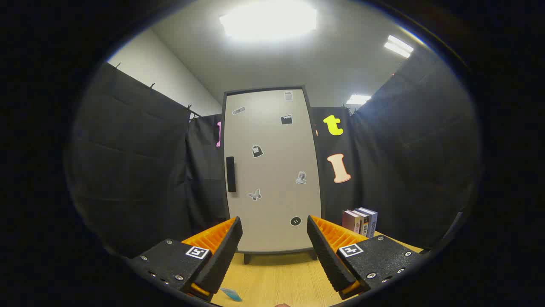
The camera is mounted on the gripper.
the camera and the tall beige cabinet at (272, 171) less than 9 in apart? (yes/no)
No.

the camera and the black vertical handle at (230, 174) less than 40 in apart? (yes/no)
Yes.

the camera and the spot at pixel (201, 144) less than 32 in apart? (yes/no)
No.

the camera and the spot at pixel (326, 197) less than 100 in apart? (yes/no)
Yes.

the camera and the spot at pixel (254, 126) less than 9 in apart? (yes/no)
No.

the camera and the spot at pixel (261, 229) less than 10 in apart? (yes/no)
No.

